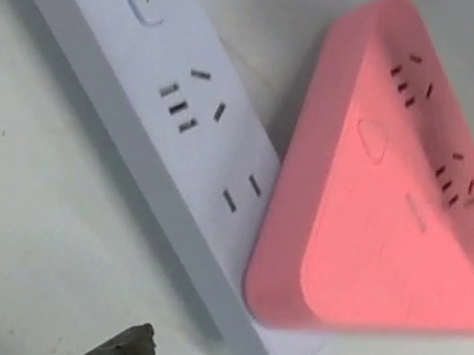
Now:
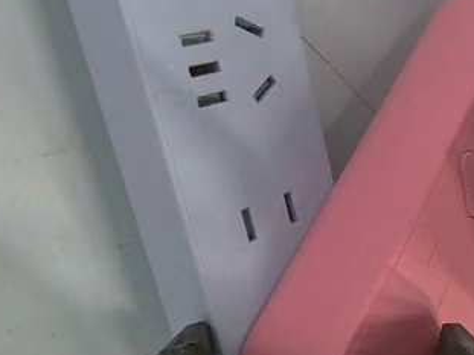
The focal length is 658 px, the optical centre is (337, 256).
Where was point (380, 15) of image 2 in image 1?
[293, 39]
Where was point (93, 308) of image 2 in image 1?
[86, 237]
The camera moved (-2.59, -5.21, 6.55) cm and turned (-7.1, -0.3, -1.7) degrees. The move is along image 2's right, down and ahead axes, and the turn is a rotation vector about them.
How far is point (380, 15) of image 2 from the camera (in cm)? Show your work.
Same point in image 1: (293, 39)
Lens distortion: small
Corrected for the turn = (293, 39) rotated by (7.1, 0.3, 1.7) degrees = (302, -57)
Shift in x = 302 - 380 = -78 px
Pixels from centre = 302 - 337 = -35 px
Depth = (focal length × move right - pixels from centre × move ahead) / shift = (658 × (-2.59) - (-35) × 6.55) / (-78) = (-1704.22 - (-229.25)) / (-78) = -1474.97 / (-78) = 18.9 cm
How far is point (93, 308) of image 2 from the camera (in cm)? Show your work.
Same point in image 1: (86, 237)
Lens distortion: small
Corrected for the turn = (86, 237) rotated by (7.1, 0.3, 1.7) degrees = (89, 147)
Shift in y = 147 - 308 = -161 px
Pixels from centre = 147 - 256 = -109 px
Depth = (focal length × move down - pixels from centre × move ahead) / shift = (658 × (-5.21) - (-109) × 6.55) / (-161) = (-3428.18 - (-713.95)) / (-161) = -2714.23 / (-161) = 16.9 cm
